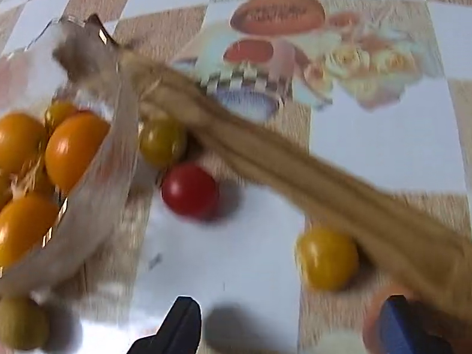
Q1. For the red tomato @ (x=191, y=190) to end up at the yellow tomato @ (x=327, y=256), does it shift right or left?
A1. Right.

Q2. How should the red tomato @ (x=191, y=190) be displaced, using the camera's left/right, up/down and forward/back directions, so that it sits where the long wooden paddle @ (x=418, y=246) is? Answer in cm. A rough figure will do.
A2. Right by 8cm, then down by 2cm, then back by 1cm.

Q3. Ignoring horizontal offset, is the yellow tomato @ (x=327, y=256) down or up from the red tomato @ (x=191, y=190) in the frame?
A3. Down.

Q4. Does the yellow tomato @ (x=327, y=256) come in narrower than 5cm?
A4. Yes.

